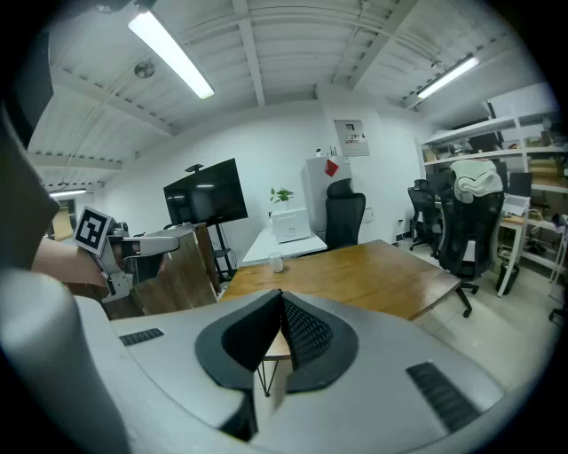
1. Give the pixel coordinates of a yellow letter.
I can't answer that: there isn't a yellow letter in the photo.
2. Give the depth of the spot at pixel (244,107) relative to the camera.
It's 1.73 m away.
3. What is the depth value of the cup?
Somewhere near 0.71 m.
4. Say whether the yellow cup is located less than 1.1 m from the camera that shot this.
I don't see a yellow cup.
